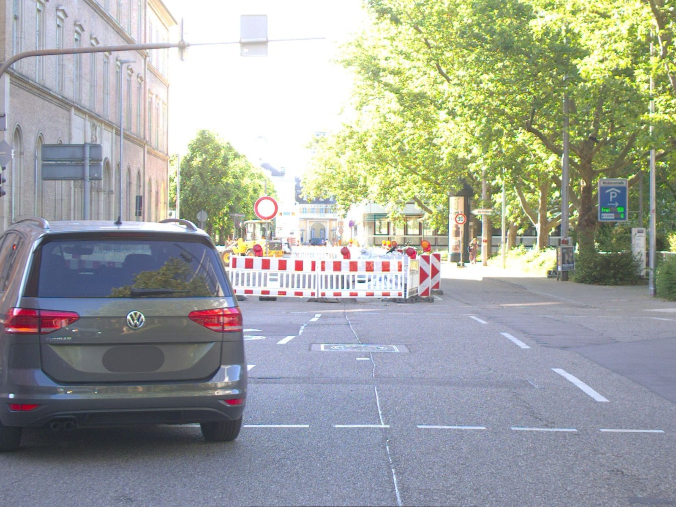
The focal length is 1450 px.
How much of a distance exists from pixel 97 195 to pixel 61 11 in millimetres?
8643

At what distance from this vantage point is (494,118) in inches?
2381

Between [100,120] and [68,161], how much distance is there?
230 inches

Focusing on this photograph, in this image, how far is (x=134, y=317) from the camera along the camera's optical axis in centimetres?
921

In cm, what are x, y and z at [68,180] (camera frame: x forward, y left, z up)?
(4672, 870, 235)

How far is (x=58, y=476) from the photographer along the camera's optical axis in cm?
922

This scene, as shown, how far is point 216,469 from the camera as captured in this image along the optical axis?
30.8ft

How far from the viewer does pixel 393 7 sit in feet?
172

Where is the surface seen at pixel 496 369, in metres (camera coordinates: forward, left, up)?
(16.10, -1.76, -1.29)

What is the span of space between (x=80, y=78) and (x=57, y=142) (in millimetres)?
4330

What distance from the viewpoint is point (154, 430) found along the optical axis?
924cm

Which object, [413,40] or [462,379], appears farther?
[413,40]

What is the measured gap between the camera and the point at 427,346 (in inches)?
756

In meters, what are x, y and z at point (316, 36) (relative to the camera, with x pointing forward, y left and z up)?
(30.17, 0.46, 4.48)

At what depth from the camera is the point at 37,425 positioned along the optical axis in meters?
9.07

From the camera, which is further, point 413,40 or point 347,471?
point 413,40

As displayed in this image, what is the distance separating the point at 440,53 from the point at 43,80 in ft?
63.0

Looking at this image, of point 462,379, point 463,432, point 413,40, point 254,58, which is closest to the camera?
point 463,432

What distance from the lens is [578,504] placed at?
8366 millimetres

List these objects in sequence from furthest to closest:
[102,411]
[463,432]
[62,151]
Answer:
[62,151]
[463,432]
[102,411]

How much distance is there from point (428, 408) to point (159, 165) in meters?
57.3

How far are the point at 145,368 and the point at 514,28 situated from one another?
39.5 meters

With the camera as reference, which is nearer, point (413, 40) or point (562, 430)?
point (562, 430)
